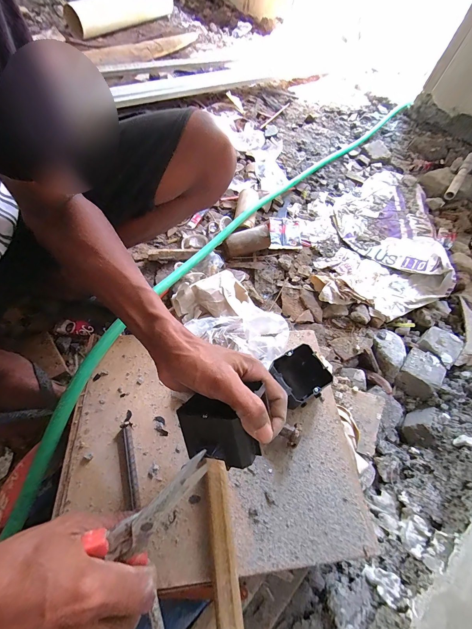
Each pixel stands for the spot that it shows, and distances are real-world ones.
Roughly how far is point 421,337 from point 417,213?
1.438 feet

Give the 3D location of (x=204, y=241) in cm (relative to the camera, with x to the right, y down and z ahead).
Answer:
(-8.4, -19.5, 70.8)

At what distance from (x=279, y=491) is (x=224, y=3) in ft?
6.979

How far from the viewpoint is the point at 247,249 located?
694mm

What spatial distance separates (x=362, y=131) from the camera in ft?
3.367

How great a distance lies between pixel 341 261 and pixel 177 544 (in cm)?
67.1

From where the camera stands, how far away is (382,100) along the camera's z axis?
108.0 cm

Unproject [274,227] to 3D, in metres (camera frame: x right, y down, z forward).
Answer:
(0.108, -0.246, 0.752)

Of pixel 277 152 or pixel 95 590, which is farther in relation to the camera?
pixel 277 152

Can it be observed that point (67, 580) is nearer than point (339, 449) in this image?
Yes

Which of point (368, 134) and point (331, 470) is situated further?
point (368, 134)

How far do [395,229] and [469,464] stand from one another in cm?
61.3

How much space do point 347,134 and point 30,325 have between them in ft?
3.981

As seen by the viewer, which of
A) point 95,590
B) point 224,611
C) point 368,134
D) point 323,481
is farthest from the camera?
point 368,134

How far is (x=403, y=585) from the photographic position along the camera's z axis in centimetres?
33.3

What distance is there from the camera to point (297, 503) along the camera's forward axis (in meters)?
0.322

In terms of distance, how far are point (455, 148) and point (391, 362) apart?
89.8cm

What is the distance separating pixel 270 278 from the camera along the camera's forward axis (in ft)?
2.256

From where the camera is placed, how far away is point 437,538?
35.4cm

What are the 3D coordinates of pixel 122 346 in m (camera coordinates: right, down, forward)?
(-0.175, 0.049, 0.414)

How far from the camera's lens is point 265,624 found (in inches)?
13.48

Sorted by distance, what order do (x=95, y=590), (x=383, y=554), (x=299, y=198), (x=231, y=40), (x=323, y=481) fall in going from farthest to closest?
(x=231, y=40), (x=299, y=198), (x=383, y=554), (x=323, y=481), (x=95, y=590)

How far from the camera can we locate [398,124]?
1.030 m
